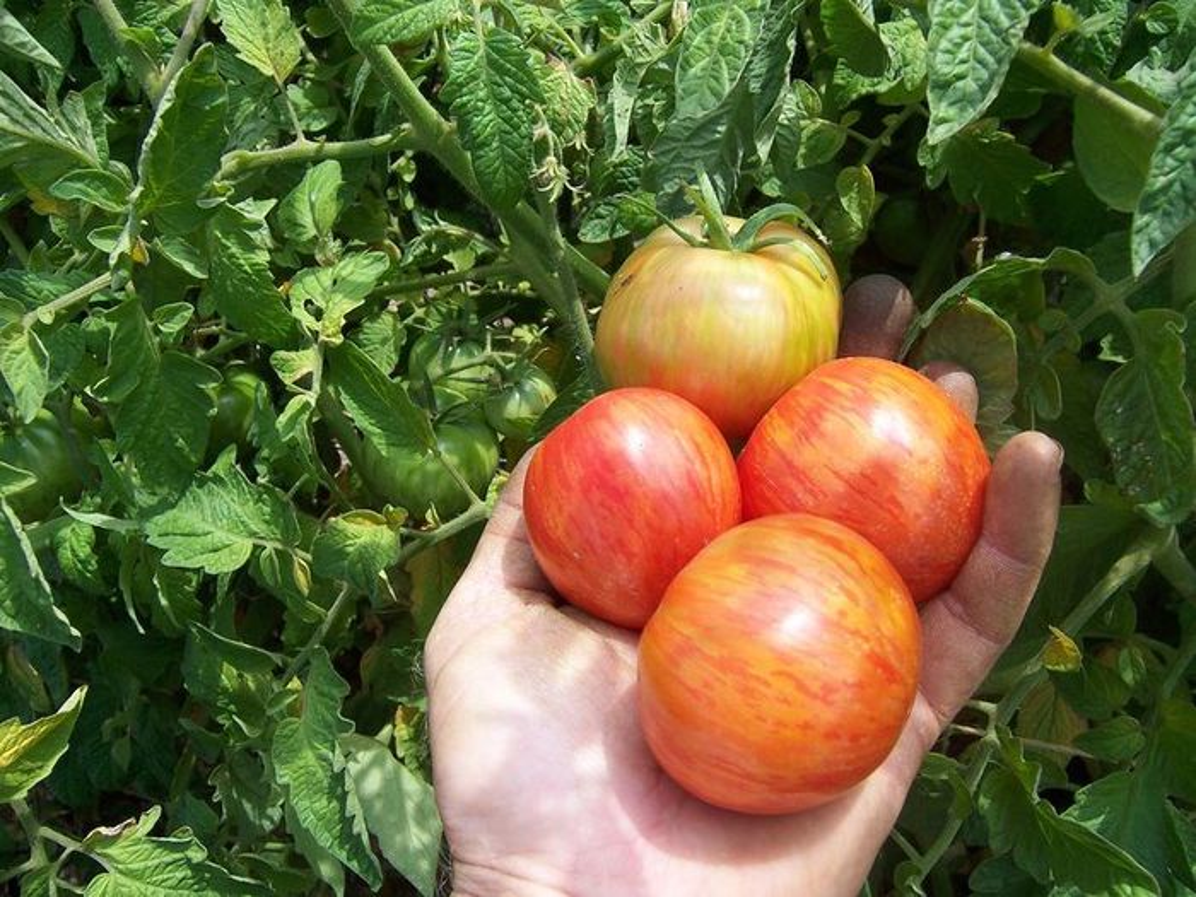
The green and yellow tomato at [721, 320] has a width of 0.055 m.
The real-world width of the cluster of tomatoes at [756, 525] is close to 0.099 m.
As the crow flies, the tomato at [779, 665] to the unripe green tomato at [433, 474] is 0.133 m.
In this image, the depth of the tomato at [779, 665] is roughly 0.388 m.
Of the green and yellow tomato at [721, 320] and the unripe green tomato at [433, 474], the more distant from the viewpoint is the unripe green tomato.
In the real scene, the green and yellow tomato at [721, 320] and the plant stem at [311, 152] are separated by 0.113 m, point to point.
